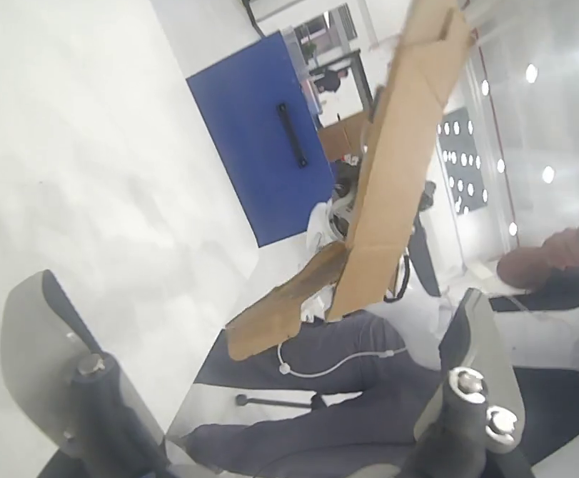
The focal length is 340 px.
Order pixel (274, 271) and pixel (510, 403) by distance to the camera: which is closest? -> pixel (510, 403)
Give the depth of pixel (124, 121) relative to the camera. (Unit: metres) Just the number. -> 0.411
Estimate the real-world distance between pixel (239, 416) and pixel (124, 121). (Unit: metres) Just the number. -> 1.570
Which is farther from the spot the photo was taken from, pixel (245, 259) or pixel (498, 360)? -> pixel (245, 259)
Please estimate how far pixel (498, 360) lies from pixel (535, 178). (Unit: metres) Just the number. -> 7.770
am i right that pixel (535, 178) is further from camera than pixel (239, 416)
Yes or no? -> yes
